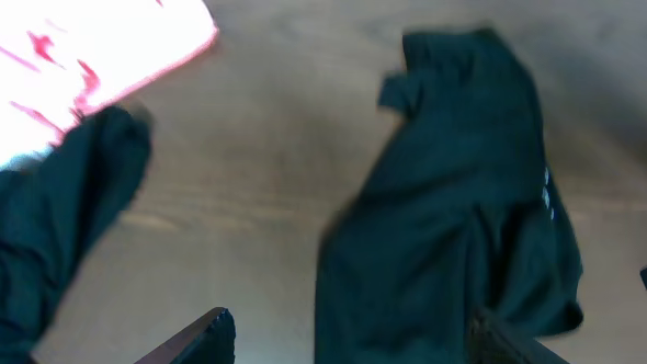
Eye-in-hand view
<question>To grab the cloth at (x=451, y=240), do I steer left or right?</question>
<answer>Right.</answer>
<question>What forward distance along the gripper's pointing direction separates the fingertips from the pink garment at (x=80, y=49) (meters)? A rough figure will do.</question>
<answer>0.32 meters.</answer>
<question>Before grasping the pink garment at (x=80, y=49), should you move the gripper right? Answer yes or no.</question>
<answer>No.</answer>
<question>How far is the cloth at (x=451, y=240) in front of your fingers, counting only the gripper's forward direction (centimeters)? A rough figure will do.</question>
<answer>20 centimeters.</answer>
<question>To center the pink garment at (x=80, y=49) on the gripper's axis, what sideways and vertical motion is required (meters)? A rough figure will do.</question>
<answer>Left by 0.27 meters, then up by 0.05 meters.</answer>
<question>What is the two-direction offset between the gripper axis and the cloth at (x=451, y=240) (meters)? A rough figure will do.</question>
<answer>Right by 0.10 meters, then down by 0.11 meters.</answer>
